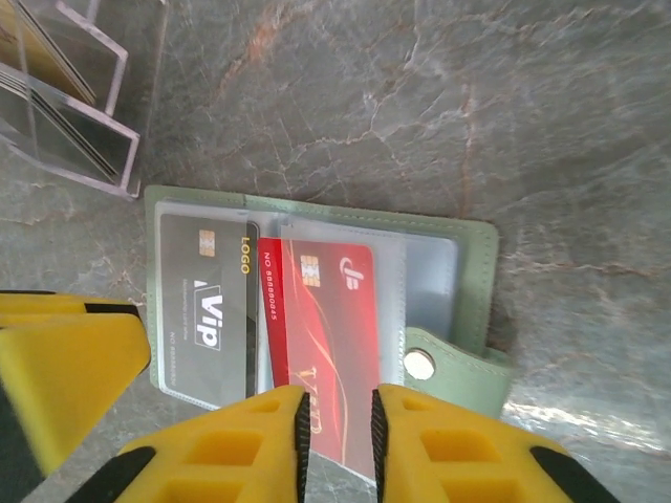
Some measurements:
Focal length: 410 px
Report the point-to-point distance between the dark grey card located at (206, 304) and the glossy red card located at (325, 314). Give it in millimetres.
64 millimeters
Order the spot at (103, 249) and the glossy red card located at (325, 314) by distance to the camera: which is closest?
The glossy red card located at (325, 314)
How far does the camera sit from the grey marbled table located at (440, 105), in millimetres?
131 millimeters
Give an estimate of the distance between the grey marbled table located at (440, 105) and the spot at (151, 331). Give it in millimetres.
178 millimeters
Where along the depth axis is the dark grey card located at (206, 304), counting from the camera, in millimetres?
180 millimeters
